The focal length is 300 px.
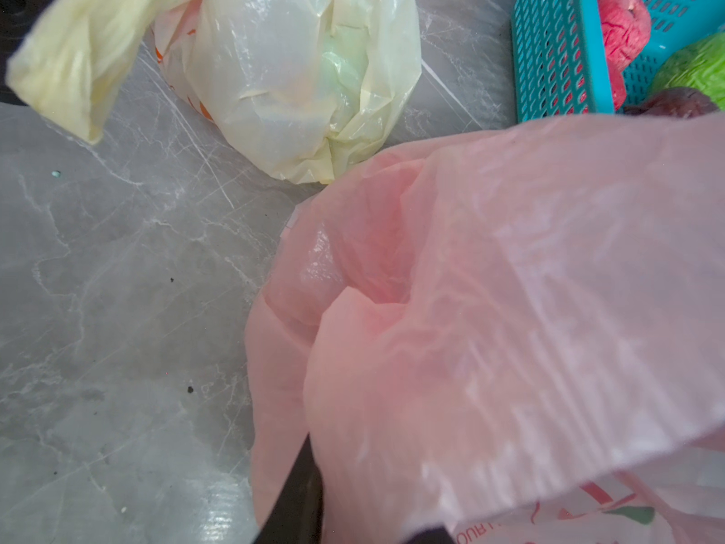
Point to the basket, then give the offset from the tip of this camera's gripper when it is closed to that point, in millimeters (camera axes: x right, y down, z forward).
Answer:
[550, 57], offset (152, -209, 147)

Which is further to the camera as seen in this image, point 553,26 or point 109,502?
point 553,26

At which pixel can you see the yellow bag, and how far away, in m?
[287,94], 0.166 m

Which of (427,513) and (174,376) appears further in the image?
(174,376)

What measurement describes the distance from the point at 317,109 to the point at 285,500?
0.179 metres

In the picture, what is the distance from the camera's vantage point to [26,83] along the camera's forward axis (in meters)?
0.074

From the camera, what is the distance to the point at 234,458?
0.616 ft

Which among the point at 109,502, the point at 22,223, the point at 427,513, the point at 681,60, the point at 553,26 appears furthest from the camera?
the point at 681,60

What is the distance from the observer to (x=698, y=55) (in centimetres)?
27.0

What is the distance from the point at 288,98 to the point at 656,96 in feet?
1.031

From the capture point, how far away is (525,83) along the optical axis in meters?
0.273

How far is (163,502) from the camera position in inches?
6.93

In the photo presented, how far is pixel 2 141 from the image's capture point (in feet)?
0.666

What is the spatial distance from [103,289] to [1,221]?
0.259 ft

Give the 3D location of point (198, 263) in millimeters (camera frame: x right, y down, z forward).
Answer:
(-114, -6, 209)

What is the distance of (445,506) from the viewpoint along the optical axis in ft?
0.207

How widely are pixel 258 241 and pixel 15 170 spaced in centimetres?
16.8

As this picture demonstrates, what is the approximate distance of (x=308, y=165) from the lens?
0.658 feet

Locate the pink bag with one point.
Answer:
(517, 306)

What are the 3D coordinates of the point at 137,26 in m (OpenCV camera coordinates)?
(-0.065, -0.066, 0.085)
